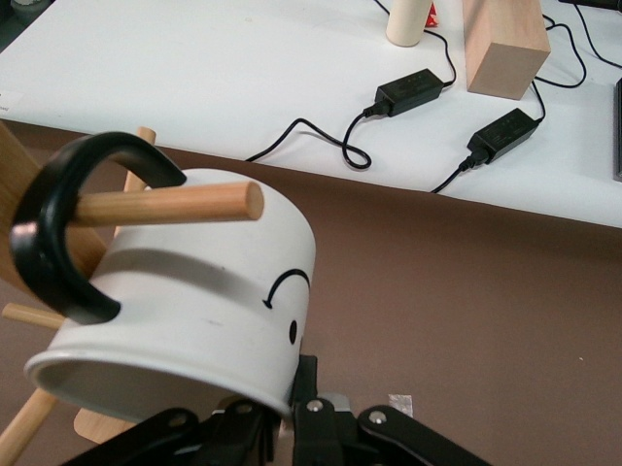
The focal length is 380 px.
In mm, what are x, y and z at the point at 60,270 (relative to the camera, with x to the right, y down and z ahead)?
(-62, 8, 91)

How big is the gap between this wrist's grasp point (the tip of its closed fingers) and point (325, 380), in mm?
237

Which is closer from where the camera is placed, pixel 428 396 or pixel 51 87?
pixel 428 396

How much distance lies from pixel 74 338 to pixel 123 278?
2.2 centimetres

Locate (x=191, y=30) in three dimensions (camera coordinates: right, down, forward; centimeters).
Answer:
(-22.5, -38.0, 68.7)

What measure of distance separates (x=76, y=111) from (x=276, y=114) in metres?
0.302

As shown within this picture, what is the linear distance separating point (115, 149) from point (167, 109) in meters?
0.526

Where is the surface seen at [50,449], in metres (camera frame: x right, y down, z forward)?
(-0.238, 0.192, 0.337)

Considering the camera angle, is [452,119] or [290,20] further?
[290,20]

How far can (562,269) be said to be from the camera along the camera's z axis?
47.0 centimetres

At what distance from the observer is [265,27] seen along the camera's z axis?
0.708 meters

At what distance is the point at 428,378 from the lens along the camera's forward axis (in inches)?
15.44

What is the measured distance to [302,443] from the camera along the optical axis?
0.093 meters

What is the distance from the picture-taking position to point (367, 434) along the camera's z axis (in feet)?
0.344

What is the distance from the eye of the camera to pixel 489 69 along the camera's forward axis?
610 millimetres

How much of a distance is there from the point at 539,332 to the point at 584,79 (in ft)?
1.777

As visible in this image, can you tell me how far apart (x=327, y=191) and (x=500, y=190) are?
0.255m

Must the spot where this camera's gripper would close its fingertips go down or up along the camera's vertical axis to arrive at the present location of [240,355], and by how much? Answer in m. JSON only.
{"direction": "up", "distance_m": 0.025}

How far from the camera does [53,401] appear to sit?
0.153 m

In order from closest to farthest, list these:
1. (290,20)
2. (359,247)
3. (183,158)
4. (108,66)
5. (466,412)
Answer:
1. (466,412)
2. (359,247)
3. (183,158)
4. (108,66)
5. (290,20)

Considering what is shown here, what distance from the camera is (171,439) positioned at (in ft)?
0.337

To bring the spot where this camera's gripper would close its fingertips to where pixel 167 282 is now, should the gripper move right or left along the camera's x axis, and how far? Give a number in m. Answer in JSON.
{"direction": "left", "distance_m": 0.036}

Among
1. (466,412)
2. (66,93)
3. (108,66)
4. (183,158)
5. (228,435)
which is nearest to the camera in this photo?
(228,435)

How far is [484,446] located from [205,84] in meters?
0.622

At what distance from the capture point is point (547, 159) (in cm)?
58.3

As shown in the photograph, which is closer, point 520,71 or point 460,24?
point 520,71

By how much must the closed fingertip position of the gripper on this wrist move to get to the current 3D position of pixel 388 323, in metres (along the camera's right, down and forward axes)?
(0.093, 0.034, 0.255)
